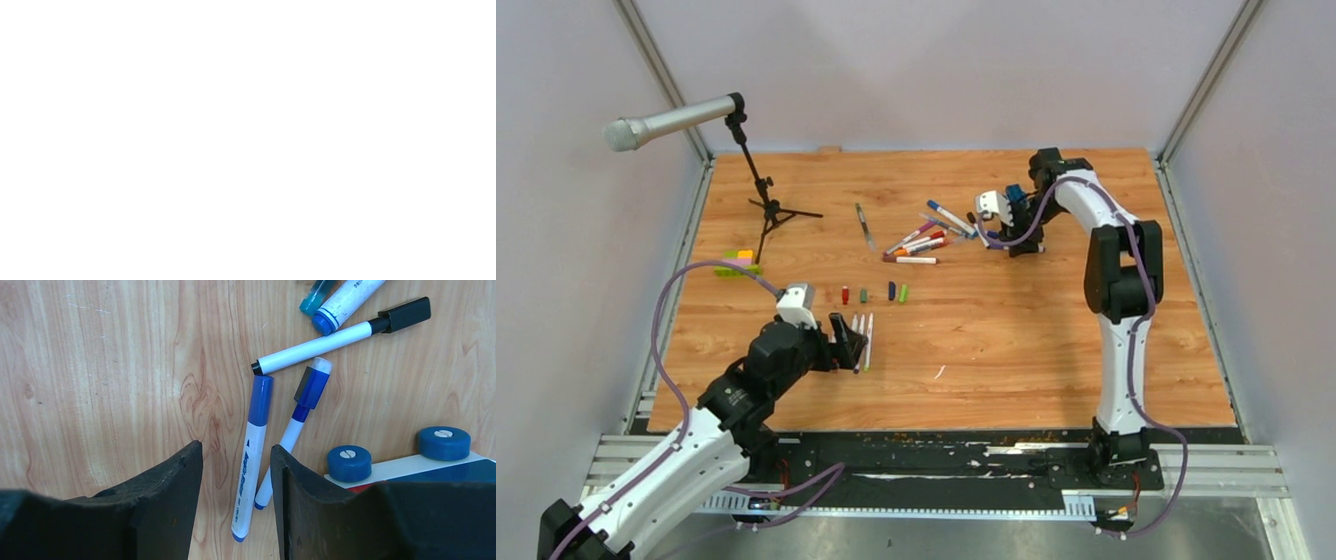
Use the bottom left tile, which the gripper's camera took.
the spot at pixel (x=266, y=541) camera range:
19.8 cm
camera-to-blue-capped pen at (x=252, y=432) distance:
15.8 cm
the spot at pixel (x=443, y=321) depth estimate:
15.2 cm
viewer distance to the spot at pixel (x=415, y=467):
15.9 cm
